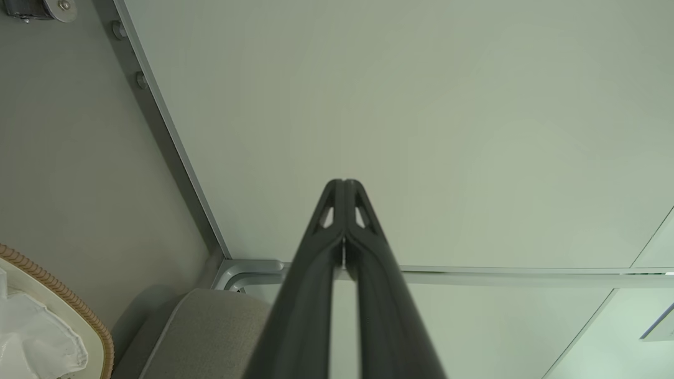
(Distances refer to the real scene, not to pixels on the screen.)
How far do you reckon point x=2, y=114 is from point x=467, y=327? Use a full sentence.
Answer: Point x=467, y=327 lies at a distance from point x=2, y=114 of about 120.4 cm.
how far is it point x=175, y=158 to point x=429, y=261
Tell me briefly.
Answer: The 3D distance between point x=175, y=158 and point x=429, y=261 comes to 72.1 cm.
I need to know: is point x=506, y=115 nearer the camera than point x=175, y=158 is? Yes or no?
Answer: yes
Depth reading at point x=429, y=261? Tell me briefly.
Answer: Point x=429, y=261 appears at a camera distance of 83.5 cm.
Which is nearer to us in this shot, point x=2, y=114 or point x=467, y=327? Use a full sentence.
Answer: Between point x=2, y=114 and point x=467, y=327, the lens is nearest to point x=2, y=114.
